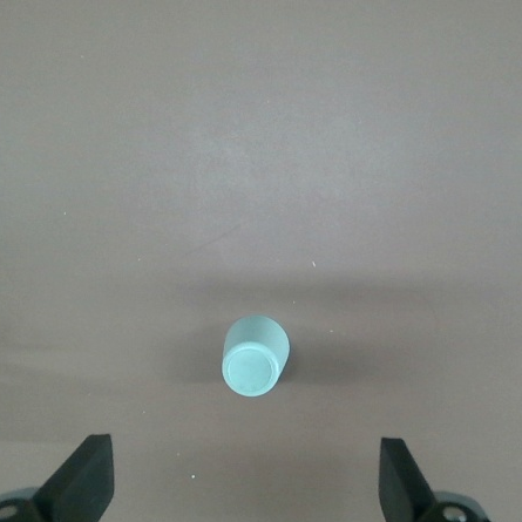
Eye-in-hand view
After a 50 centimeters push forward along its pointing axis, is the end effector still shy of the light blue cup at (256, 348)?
no
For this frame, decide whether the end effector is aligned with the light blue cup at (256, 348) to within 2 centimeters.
no
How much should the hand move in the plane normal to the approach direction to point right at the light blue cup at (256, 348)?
left: 1.0 centimeters, down: 3.5 centimeters
